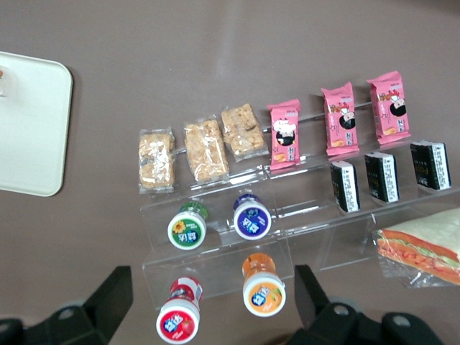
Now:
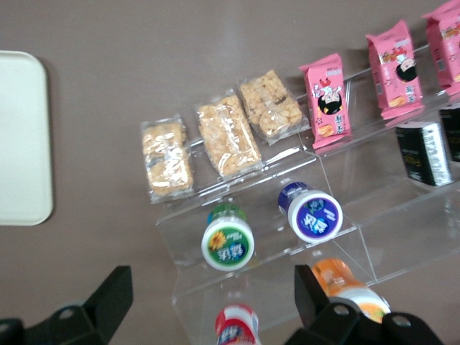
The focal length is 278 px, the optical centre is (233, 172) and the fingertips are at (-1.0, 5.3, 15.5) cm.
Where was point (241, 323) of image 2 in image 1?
[188, 288]
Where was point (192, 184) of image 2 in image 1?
[172, 183]
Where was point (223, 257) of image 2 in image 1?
[182, 239]
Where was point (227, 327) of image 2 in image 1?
[177, 289]
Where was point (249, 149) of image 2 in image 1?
[220, 163]
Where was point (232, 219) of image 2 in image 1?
[192, 213]
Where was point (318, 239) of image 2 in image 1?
[251, 237]
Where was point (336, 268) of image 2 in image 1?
[262, 260]
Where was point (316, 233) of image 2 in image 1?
[250, 232]
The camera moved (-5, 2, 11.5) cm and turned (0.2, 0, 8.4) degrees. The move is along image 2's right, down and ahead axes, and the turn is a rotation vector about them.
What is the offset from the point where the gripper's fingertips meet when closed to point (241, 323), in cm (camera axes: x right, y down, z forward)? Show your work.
In image 1: (188, 288)
Lens distortion: small
With the camera's turn undone = (188, 288) rotated by (-0.2, 0, -8.4) degrees = (205, 294)
Parallax in x = 205 - 241 = -36 px
Pixels from centre = 205 - 233 = -28 px
Depth = (focal length * move right - pixels from centre * move ahead) / parallax = (278 * (-5) - (-28) * 11.5) / (-36) = (-1390 - (-322)) / (-36) = -1068 / (-36) = 29.7 cm
Right of the camera ~ 0.9 cm
Down from the camera ~ 16.3 cm
Offset = (right, down, depth) - fingertips = (0.9, 16.3, 29.7) - (-1.0, 5.3, 15.5) = (1.9, 11.0, 14.2) cm
Between the fingers? no
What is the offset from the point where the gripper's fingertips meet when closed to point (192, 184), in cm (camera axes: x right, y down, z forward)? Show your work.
In image 1: (172, 183)
Lens distortion: small
With the camera's turn undone = (172, 183) rotated by (-0.2, 0, -8.4) degrees = (174, 193)
Parallax in x = 174 - 192 = -18 px
Pixels from centre = 174 - 233 = -59 px
Depth = (focal length * move right - pixels from centre * move ahead) / parallax = (278 * (-5) - (-59) * 11.5) / (-18) = (-1390 - (-678.5)) / (-18) = -711.5 / (-18) = 39.5 cm
Right of the camera = (x - centre x) * depth / focal length = (192 - 233) * 39.5 / 278 = -5.8 cm
Down from the camera = (y - centre y) * depth / focal length = (184 - 172) * 39.5 / 278 = 1.7 cm
Offset = (right, down, depth) - fingertips = (-5.8, 1.7, 39.5) - (-1.0, 5.3, 15.5) = (-4.8, -3.6, 24.0) cm
Between the fingers? no
